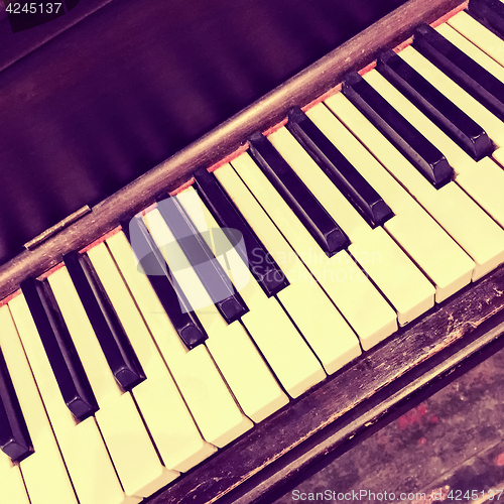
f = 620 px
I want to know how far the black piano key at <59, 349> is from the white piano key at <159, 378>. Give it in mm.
68 millimeters

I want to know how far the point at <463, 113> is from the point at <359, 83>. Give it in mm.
71 millimeters

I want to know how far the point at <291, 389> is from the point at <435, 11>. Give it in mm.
271 millimeters

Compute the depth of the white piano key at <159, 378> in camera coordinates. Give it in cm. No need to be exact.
37 centimeters

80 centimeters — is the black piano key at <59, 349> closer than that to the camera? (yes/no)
yes

